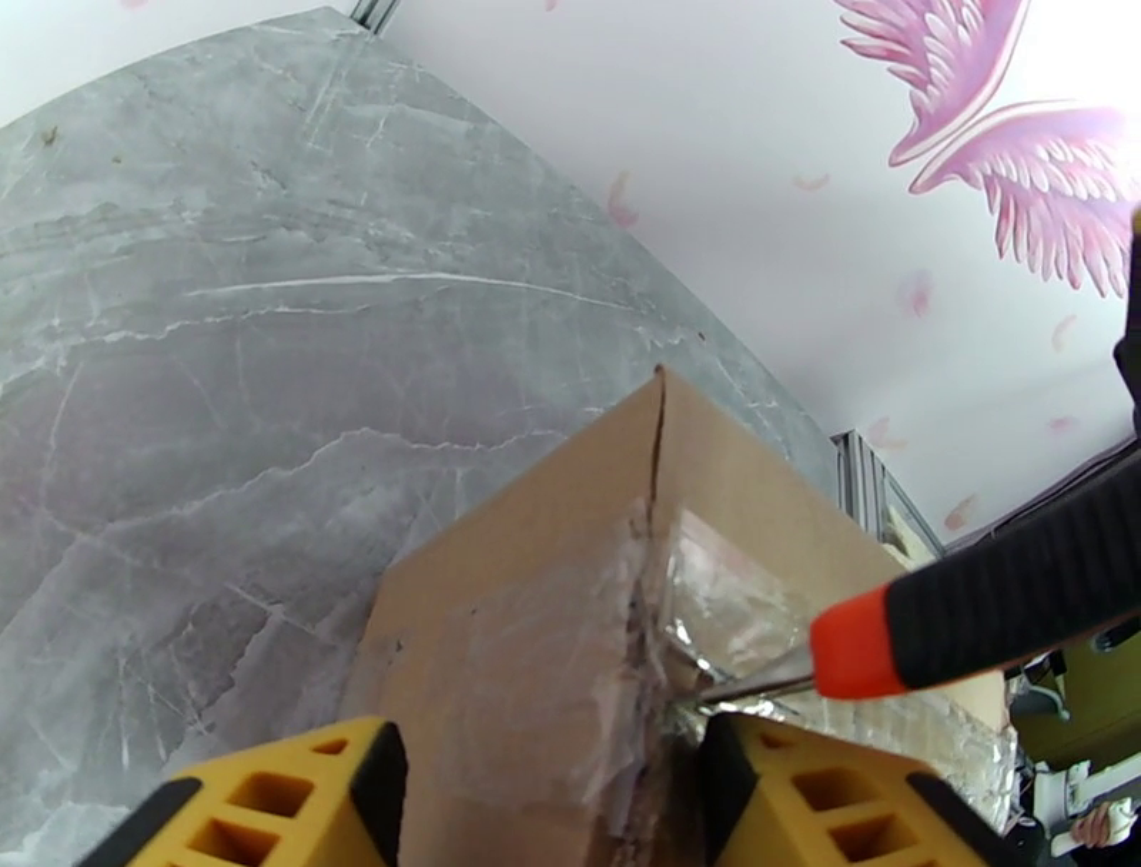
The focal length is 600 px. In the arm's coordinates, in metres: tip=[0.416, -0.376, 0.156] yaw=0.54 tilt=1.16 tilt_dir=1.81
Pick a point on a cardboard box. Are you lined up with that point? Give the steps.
Cardboard box: at (528, 626)
Where the gripper would land if it went straight down: (572, 741)
Offset right in the image ≈ -0.002 m
Offset up in the image ≈ 0.023 m
Image right, in the arm's axes = (cos(yaw), sin(yaw)) = (cos(0.54), sin(0.54)) = (0.858, 0.514)
Image up, in the arm's axes = (-sin(yaw), cos(yaw)) = (-0.514, 0.858)
Move = offset right × image right + offset up × image up = -0.002 × (0.858, 0.514) + 0.023 × (-0.514, 0.858) = (-0.014, 0.019) m
Goal = tip + move = (0.416, -0.376) + (-0.014, 0.019) = (0.402, -0.357) m
Length of the move = √((-0.014)² + 0.019²) = 0.024 m
Lined up (within 0.02 m)? 0.024 ≥ 0.02, so no
